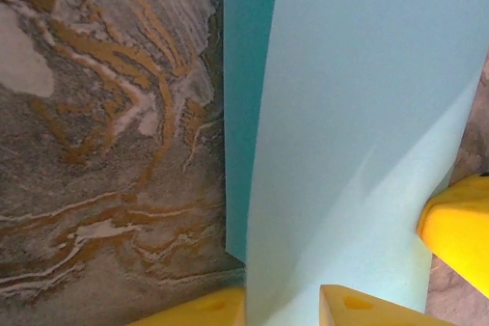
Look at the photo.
What about the smooth blue paper near 384,18, within 4 cm of the jaw tips?
No
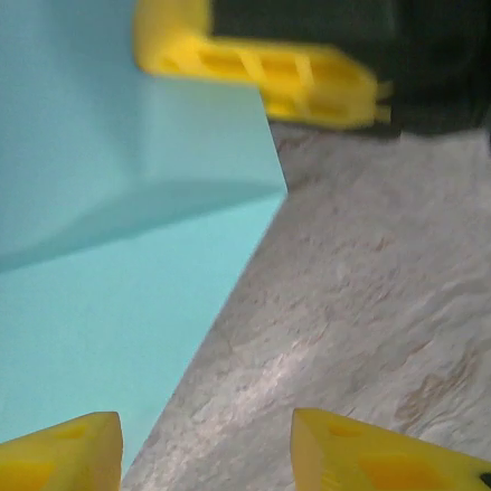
What about the light blue paper plane near 106,196, within 9 cm of the jaw tips?
Yes
